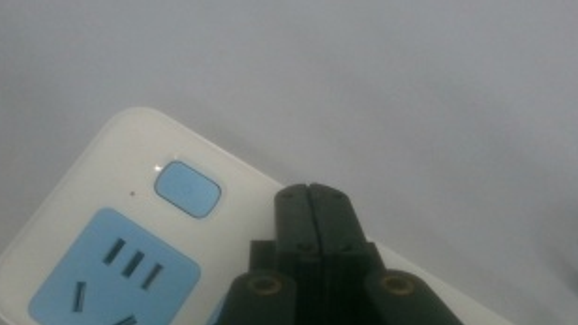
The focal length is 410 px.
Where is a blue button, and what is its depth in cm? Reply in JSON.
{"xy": [188, 188], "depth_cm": 11.5}
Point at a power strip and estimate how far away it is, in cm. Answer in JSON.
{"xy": [124, 260], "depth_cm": 10.9}
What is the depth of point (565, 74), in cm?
16.2
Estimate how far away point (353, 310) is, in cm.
7.8
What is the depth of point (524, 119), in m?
0.156
